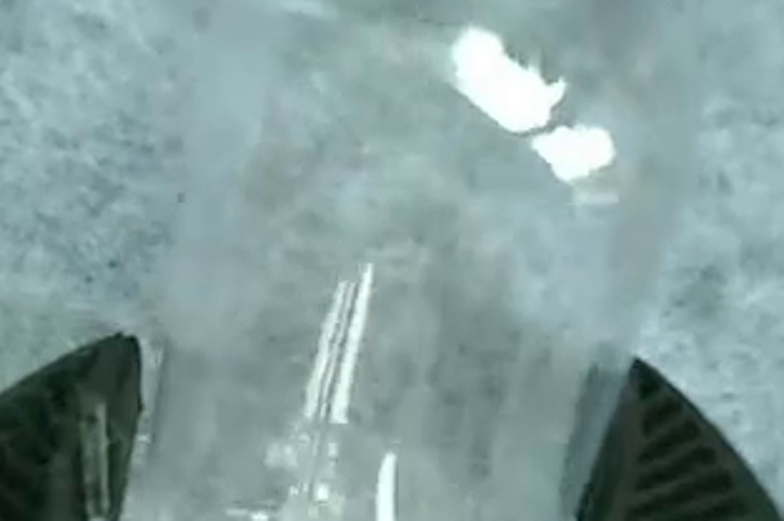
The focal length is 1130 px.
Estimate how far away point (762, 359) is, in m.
0.127
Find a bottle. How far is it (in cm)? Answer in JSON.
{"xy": [444, 136], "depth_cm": 11.0}
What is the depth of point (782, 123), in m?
0.114
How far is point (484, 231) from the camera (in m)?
0.113
